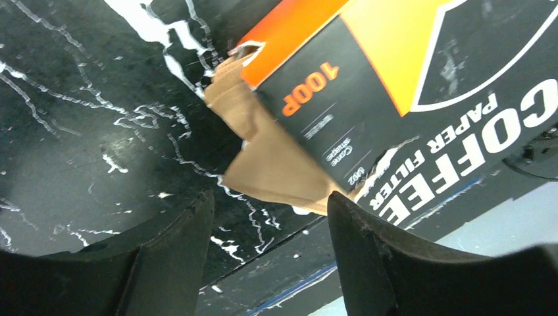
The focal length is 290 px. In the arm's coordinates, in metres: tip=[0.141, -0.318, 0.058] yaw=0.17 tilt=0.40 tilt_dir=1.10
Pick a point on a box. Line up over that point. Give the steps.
Box: at (405, 85)
Where the gripper would land: (269, 194)
Error right in the image ≈ 0.055 m
Error up in the image ≈ 0.059 m
Image right, in the arm's axes = (cos(yaw), sin(yaw)) = (cos(0.17), sin(0.17)) = (0.986, 0.169)
Image up, in the arm's axes = (-sin(yaw), cos(yaw)) = (-0.169, 0.986)
Move = error right * image right + error up * image up = 0.055 * (0.986, 0.169) + 0.059 * (-0.169, 0.986) = (0.044, 0.067) m
Target = tip + move = (0.141, -0.318) + (0.044, 0.067) = (0.185, -0.251) m
Distance to move = sqrt(0.044^2 + 0.067^2) = 0.080 m
Lined up before the move (within 0.02 m)? 0.080 >= 0.02, so no
